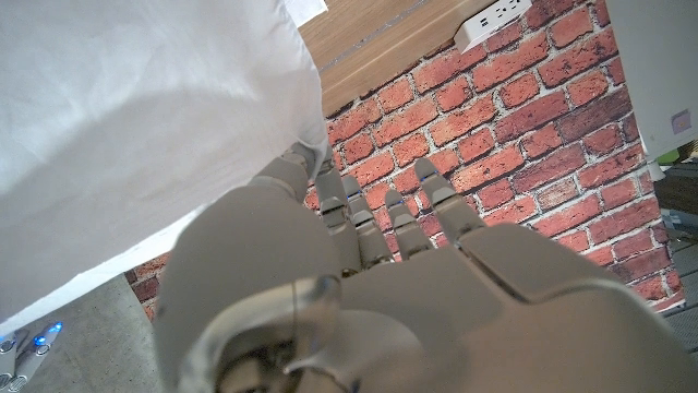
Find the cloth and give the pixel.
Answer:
[131,131]

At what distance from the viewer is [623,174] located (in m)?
0.631

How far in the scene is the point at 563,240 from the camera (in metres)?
0.672

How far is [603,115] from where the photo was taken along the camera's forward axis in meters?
0.614

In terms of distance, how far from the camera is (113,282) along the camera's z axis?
880mm

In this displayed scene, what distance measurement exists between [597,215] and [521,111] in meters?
0.332

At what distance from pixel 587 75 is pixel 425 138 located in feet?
1.329

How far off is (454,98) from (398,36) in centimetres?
28.0

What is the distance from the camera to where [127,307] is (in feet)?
2.919

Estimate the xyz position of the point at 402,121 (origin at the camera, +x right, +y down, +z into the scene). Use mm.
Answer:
(164, -205, 669)

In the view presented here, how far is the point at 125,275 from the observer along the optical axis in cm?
84.6

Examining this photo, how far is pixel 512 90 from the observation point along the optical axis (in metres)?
0.629

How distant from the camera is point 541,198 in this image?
25.97 inches

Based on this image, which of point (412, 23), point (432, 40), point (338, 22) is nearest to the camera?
point (338, 22)

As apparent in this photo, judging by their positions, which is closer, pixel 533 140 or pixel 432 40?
pixel 432 40

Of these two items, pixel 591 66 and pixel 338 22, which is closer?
pixel 338 22

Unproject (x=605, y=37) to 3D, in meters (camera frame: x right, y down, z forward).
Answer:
(0.635, -0.367, 0.588)

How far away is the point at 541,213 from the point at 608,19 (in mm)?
448
